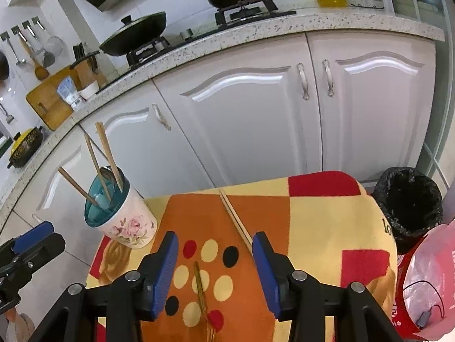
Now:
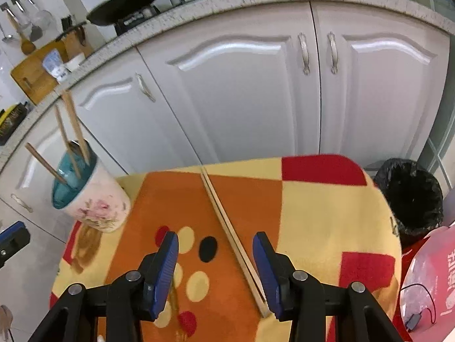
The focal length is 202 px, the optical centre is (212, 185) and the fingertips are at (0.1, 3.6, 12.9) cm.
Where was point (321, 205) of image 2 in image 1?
[323, 215]
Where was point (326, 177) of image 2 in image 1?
[326, 191]
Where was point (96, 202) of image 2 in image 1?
[129, 221]
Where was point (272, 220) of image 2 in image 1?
[282, 229]
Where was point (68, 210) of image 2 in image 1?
[104, 227]
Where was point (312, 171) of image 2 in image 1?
[315, 187]
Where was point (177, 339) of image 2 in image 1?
[208, 335]
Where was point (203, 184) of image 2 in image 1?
[222, 203]
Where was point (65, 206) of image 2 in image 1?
[101, 224]
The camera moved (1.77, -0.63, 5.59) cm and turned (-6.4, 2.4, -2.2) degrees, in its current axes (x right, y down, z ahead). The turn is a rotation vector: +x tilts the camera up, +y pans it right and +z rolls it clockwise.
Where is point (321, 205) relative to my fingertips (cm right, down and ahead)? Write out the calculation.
Same point in image 1: (323, 215)
Lens distortion: too large to triangulate
Depth: about 23.7 cm
Right of the camera: about 14.4 cm
Down from the camera: about 2.6 cm
From the fingertips = (right, down, depth) - fingertips = (14.4, 2.6, 23.7) - (0.1, 3.6, 12.9) = (14.3, -1.0, 10.8) cm
Between the fingers? no
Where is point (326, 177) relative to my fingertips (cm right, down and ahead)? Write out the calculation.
Same point in image 1: (326, 191)
Lens distortion: too large to triangulate
Depth: about 25.8 cm
Right of the camera: about 16.4 cm
Down from the camera: about -1.2 cm
From the fingertips = (right, down, depth) - fingertips = (16.4, -1.2, 25.8) - (0.1, 3.6, 12.9) = (16.3, -4.8, 12.9) cm
Between the fingers? no
